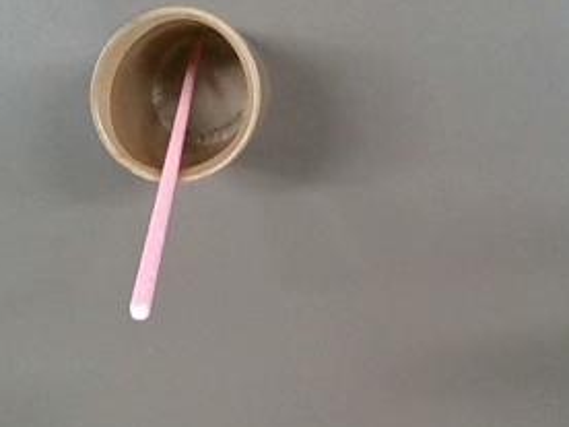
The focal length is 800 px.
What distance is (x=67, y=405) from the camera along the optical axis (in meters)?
0.545

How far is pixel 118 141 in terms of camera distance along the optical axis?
1.276 feet

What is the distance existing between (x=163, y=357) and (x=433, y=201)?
20.8cm

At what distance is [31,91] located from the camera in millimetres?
507

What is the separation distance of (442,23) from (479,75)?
39mm

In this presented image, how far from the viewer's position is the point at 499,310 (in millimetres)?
524

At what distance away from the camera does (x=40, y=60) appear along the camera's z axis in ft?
1.652

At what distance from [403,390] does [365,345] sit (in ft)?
0.137

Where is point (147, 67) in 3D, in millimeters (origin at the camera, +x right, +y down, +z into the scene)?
(-77, -82, 460)

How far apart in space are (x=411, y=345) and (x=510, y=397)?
0.257 ft

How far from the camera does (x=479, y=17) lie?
19.36 inches

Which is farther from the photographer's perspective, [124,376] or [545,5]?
[124,376]

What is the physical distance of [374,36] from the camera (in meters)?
0.495

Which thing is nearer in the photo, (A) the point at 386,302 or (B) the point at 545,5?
(B) the point at 545,5

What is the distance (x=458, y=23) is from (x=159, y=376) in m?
0.300

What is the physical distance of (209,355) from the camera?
1.756ft

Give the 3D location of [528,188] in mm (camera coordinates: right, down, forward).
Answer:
(157, -15, 509)

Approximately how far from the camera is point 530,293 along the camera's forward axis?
521 millimetres

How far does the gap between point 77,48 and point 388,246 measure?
0.760 feet

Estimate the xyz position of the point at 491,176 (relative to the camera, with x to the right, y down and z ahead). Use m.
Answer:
(0.132, -0.023, 0.508)

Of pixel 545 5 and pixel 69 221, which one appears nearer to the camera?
pixel 545 5
